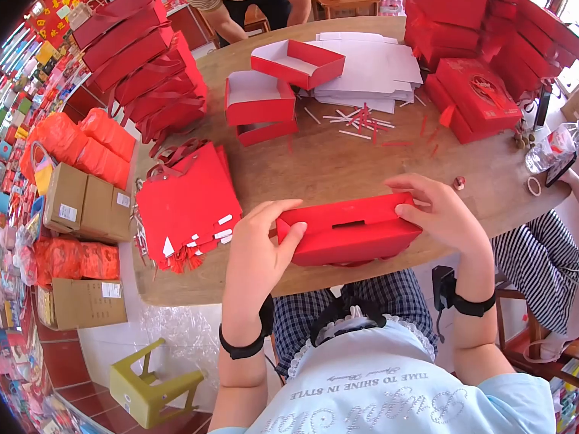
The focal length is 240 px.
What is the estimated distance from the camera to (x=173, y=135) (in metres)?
0.535

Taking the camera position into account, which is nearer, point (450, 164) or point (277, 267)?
point (277, 267)

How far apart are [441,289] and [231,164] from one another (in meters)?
0.456

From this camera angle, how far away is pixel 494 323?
8.64 inches

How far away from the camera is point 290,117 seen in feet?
1.381

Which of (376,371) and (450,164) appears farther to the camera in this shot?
(450,164)

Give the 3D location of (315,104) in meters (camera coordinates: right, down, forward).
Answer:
(0.054, -0.255, 0.486)

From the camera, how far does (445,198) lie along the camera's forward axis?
0.212 meters

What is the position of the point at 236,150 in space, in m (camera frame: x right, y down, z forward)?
(-0.117, -0.145, 0.494)

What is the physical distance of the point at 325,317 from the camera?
0.539 metres

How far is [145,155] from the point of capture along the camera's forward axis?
22.40 inches

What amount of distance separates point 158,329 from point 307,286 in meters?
1.273

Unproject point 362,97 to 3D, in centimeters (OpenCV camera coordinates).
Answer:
(15.7, -26.9, 45.8)

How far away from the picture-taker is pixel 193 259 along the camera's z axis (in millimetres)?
451

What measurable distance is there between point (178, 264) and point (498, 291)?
4.220 feet

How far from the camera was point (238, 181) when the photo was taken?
47.3cm

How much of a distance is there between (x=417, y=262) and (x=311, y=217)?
0.744 feet

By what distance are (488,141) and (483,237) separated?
1.217 ft

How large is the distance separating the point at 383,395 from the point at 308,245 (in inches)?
7.63

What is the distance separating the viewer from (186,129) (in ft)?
1.719
